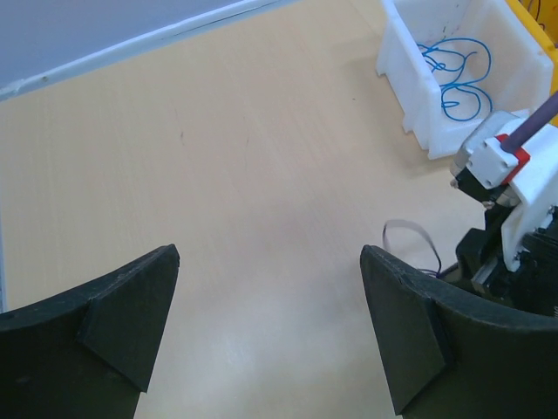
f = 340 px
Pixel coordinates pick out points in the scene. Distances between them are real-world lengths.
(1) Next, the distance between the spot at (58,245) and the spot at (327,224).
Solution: My estimate is 0.281 meters.
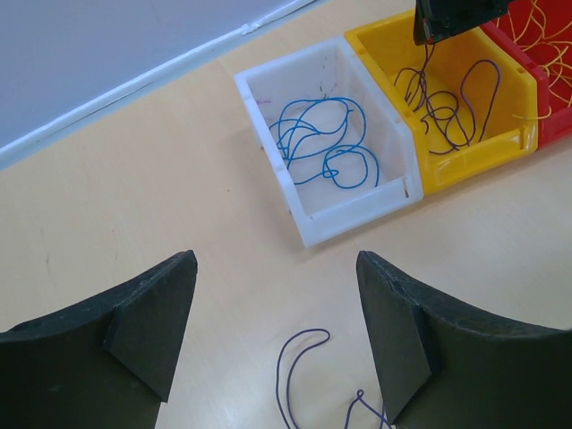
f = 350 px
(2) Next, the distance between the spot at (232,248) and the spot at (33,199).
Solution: My estimate is 0.259 meters.
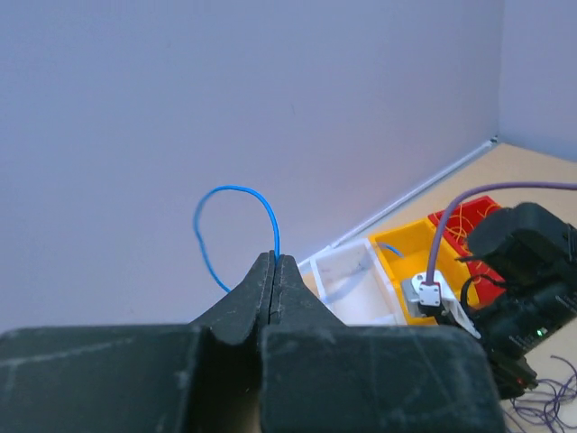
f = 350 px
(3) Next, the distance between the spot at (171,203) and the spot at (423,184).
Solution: My estimate is 0.599 meters.
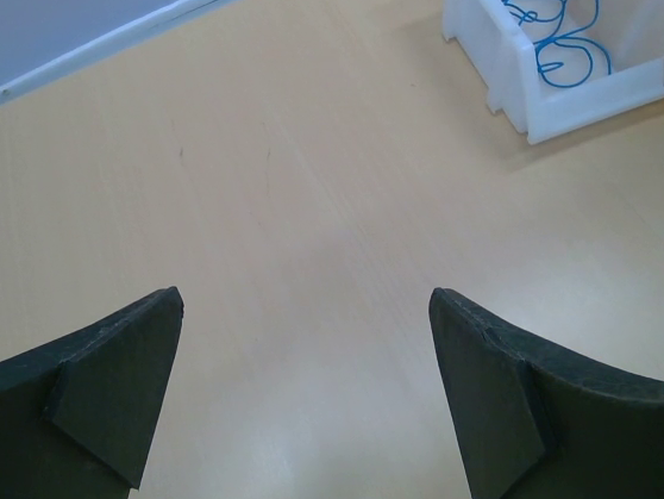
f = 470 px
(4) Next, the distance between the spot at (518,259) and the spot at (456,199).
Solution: My estimate is 0.062 meters.
